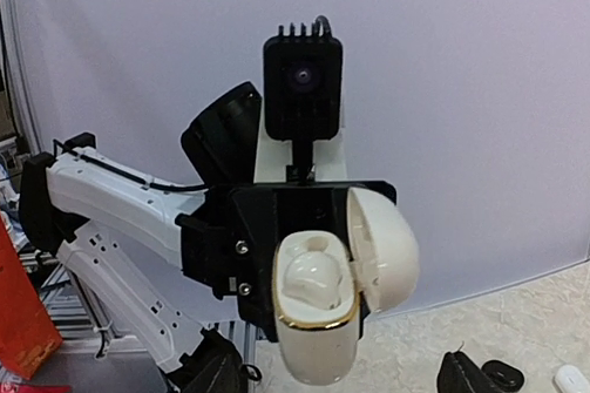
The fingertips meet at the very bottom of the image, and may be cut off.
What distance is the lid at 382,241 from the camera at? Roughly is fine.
10 cm.
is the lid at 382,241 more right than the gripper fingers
Yep.
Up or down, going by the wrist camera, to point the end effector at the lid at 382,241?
Up.
